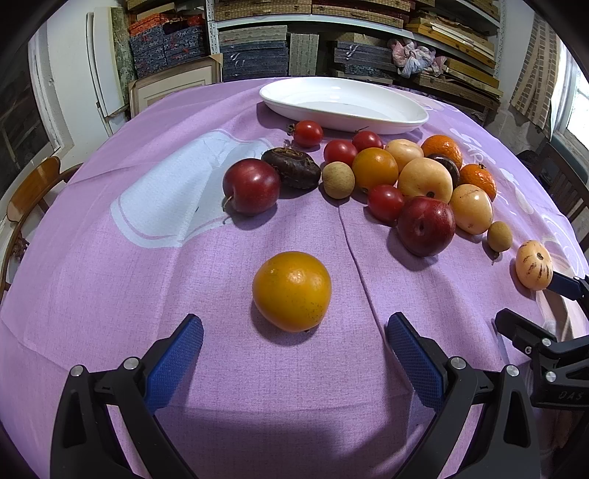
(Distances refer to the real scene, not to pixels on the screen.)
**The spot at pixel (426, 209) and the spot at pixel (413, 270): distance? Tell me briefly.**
4.0 centimeters or so.

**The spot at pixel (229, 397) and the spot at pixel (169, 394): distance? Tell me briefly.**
3.3 centimeters or so.

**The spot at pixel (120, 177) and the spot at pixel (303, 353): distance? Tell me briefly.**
28.6 centimeters or so.

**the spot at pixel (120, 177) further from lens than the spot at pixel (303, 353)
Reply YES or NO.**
YES

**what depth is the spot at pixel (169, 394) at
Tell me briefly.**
Around 6.6 centimeters.

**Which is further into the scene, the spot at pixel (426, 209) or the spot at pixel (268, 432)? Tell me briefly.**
The spot at pixel (426, 209), by depth.

